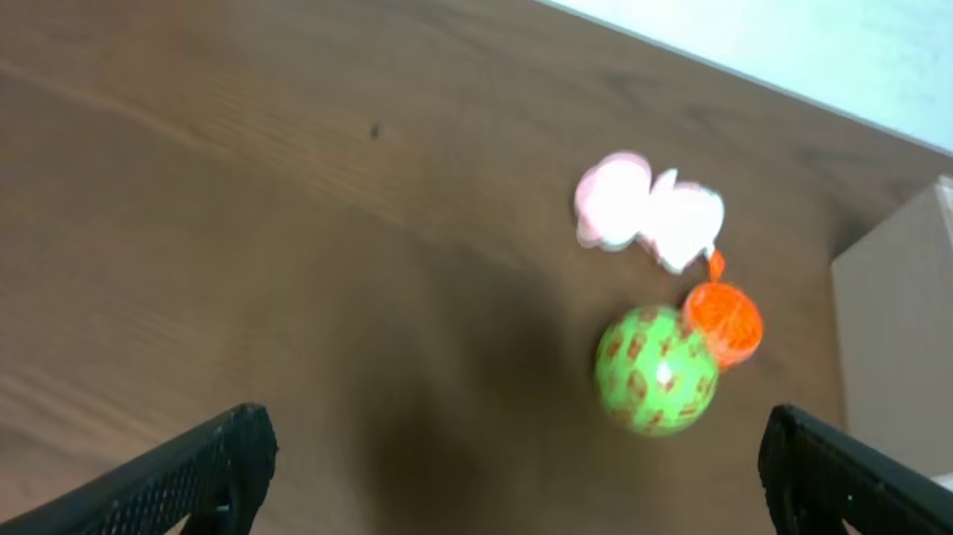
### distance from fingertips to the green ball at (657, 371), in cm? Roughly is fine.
The green ball at (657, 371) is 18 cm away.

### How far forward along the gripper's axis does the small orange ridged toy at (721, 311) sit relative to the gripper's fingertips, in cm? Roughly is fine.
Something like 21 cm.

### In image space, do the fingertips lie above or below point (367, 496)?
The fingertips appear above point (367, 496) in the camera image.

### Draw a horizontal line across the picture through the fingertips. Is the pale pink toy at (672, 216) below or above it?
In the picture, the pale pink toy at (672, 216) is above the fingertips.

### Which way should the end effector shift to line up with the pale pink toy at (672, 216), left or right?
Pretty sure it's right.

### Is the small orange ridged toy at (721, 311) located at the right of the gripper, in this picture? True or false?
True

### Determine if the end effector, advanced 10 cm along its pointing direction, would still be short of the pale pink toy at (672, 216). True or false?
True

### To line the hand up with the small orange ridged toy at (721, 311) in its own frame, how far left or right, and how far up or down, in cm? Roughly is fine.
Move the gripper 14 cm to the right and 11 cm down.

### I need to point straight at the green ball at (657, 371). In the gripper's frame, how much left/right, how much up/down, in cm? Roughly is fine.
To line the gripper up with the green ball at (657, 371) in its own frame, it should move 7 cm to the right and 9 cm down.

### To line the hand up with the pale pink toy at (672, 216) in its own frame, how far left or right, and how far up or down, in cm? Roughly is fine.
Aligning the claw with the pale pink toy at (672, 216) in the end effector's frame takes 11 cm to the right and 6 cm down.

